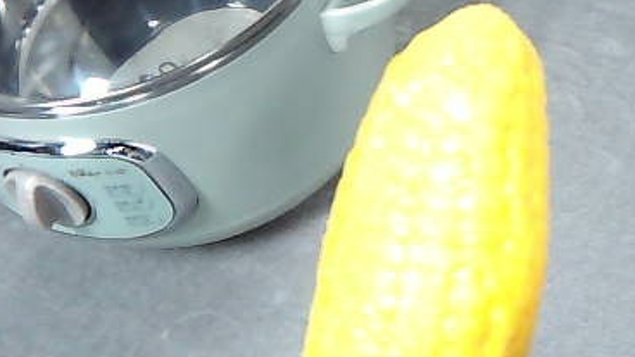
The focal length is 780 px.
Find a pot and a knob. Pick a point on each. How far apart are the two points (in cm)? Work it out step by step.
Pot: pixel (147, 54), depth ≈ 48.7 cm
Knob: pixel (44, 200), depth ≈ 36.3 cm
Offset in the image plane ≈ 10.5 cm
Depth offset = 48.7 - 36.3 = 12.4 cm
Total distance = sqrt(offset in the image plane^2 + depth offset^2) = sqrt(10.5^2 + 12.4^2) = 16.2 cm
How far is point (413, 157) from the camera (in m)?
0.11
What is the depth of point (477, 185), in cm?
11.2
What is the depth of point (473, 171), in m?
0.11
